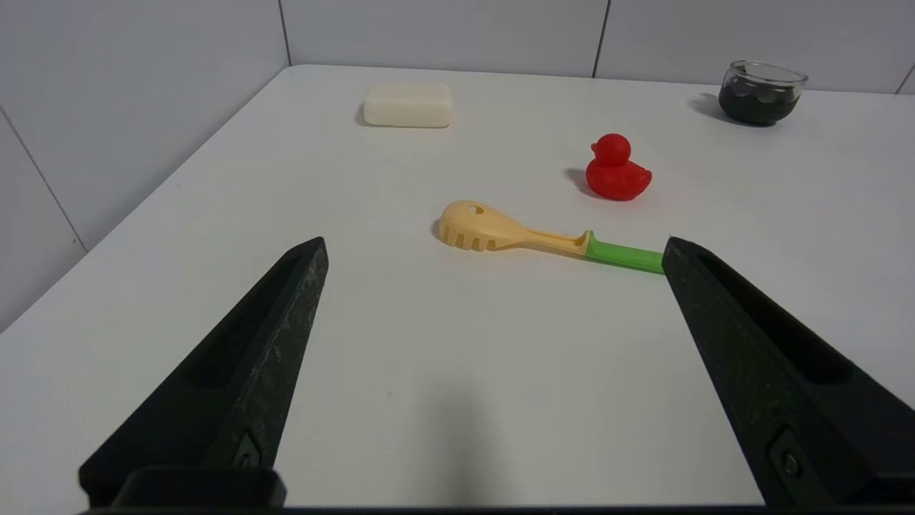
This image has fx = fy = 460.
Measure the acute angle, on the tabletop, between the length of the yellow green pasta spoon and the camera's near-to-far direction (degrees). 82
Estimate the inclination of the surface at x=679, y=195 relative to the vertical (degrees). 90
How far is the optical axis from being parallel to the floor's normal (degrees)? 50
